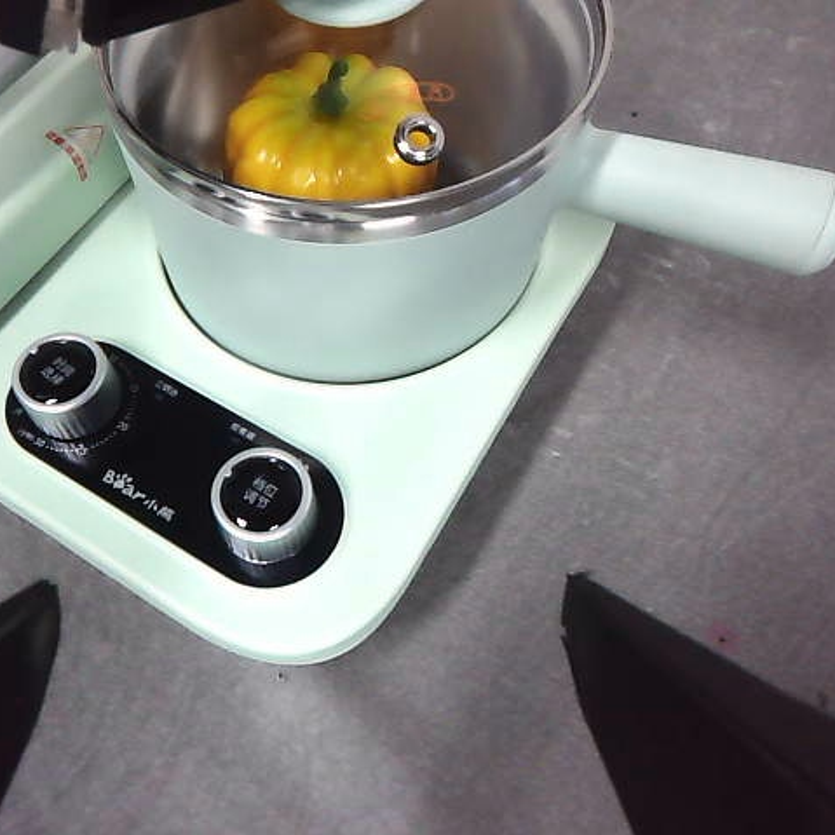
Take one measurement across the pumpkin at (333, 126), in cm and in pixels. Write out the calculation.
Real size ~ 6.2 cm
Endpoints: (227, 126), (398, 126)
Size in pixels = 398 - 227 = 171 px
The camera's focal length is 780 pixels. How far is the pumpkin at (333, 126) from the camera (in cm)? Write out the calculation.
Distance from the camera = focal length * real size / size in pixels = 780 * 6.2 / 171 = 28.3 cm
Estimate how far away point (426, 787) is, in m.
0.277
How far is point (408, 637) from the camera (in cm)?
30.1
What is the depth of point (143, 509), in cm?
26.9
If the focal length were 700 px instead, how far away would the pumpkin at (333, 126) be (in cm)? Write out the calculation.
Distance from the camera = focal length * real size / size in pixels = 700 * 6.2 / 171 = 25.4 cm
